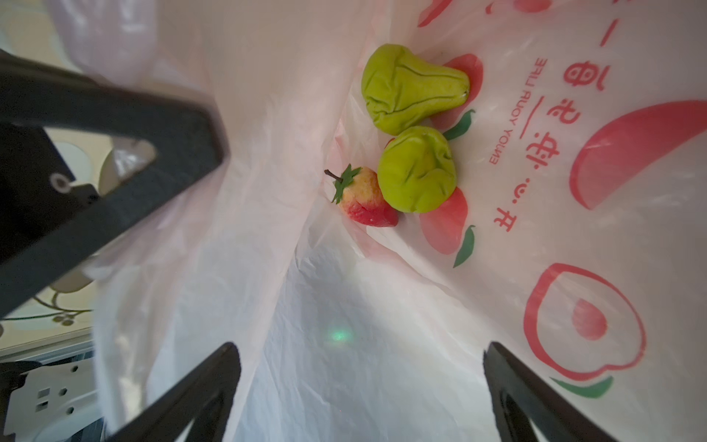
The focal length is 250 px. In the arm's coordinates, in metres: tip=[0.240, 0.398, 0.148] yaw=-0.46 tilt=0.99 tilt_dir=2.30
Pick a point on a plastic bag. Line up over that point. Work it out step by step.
Plastic bag: pixel (565, 272)
Going straight down, the gripper lands at: (521, 277)
Offset right in the image: about 0.025 m
Offset up in the image: about 0.011 m
Image right, in the arm's axes = (cos(yaw), sin(yaw)) = (cos(-0.46), sin(-0.46)) = (0.896, -0.444)
Image up, in the arm's axes = (-sin(yaw), cos(yaw)) = (0.444, 0.896)
Move = offset right * image right + offset up * image up = 0.025 * (0.896, -0.444) + 0.011 * (0.444, 0.896) = (0.027, -0.001) m
Target = tip + move = (0.240, 0.398) + (0.027, -0.001) = (0.267, 0.397) m
Distance to move = sqrt(0.027^2 + (-0.001)^2) = 0.027 m
Already lined up (within 0.02 m)? 0.027 >= 0.02, so no
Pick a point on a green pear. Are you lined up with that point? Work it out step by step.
Green pear: pixel (411, 89)
Going straight down, the gripper lands at: (521, 277)
Offset right in the image: about -0.070 m
Offset up in the image: about 0.127 m
Image right, in the arm's axes = (cos(yaw), sin(yaw)) = (cos(-0.46), sin(-0.46)) = (0.896, -0.444)
Image up, in the arm's axes = (-sin(yaw), cos(yaw)) = (0.444, 0.896)
Move = offset right * image right + offset up * image up = -0.070 * (0.896, -0.444) + 0.127 * (0.444, 0.896) = (-0.006, 0.145) m
Target = tip + move = (0.240, 0.398) + (-0.006, 0.145) = (0.234, 0.543) m
Distance to move = sqrt((-0.006)^2 + 0.145^2) = 0.145 m
Lined up (within 0.02 m)? 0.145 >= 0.02, so no
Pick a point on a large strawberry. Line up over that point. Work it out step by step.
Large strawberry: pixel (359, 200)
Going straight down, the gripper lands at: (521, 277)
Offset right in the image: about -0.113 m
Offset up in the image: about 0.046 m
Image right, in the arm's axes = (cos(yaw), sin(yaw)) = (cos(-0.46), sin(-0.46)) = (0.896, -0.444)
Image up, in the arm's axes = (-sin(yaw), cos(yaw)) = (0.444, 0.896)
Move = offset right * image right + offset up * image up = -0.113 * (0.896, -0.444) + 0.046 * (0.444, 0.896) = (-0.081, 0.091) m
Target = tip + move = (0.240, 0.398) + (-0.081, 0.091) = (0.159, 0.489) m
Distance to move = sqrt((-0.081)^2 + 0.091^2) = 0.122 m
Already lined up (within 0.02 m)? 0.122 >= 0.02, so no
